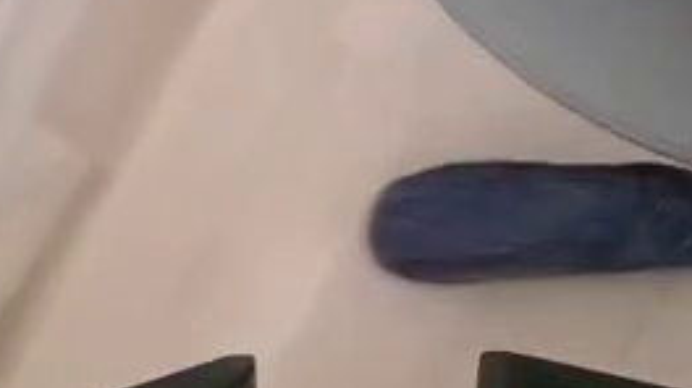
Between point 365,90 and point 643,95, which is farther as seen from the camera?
point 365,90

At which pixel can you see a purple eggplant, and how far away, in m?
[669,224], 0.288 m

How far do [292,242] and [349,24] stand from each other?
0.313ft

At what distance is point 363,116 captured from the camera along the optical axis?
0.361m

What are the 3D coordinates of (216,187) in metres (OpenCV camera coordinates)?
(-0.057, -0.002, 0.372)

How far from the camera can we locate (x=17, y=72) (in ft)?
1.323

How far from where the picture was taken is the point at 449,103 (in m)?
0.353

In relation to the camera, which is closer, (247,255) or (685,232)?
(685,232)

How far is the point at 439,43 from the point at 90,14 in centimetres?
16.5

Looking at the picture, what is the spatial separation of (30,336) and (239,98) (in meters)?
0.148

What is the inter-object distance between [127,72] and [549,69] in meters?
0.189

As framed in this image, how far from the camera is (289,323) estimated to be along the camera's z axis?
356 millimetres

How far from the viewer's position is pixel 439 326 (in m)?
0.342

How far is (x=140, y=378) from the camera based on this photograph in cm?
36.9

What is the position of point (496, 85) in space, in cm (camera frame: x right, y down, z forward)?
(6.0, -4.3, 34.9)

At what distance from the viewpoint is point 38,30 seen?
404mm

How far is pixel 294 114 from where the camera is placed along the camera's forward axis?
0.368m
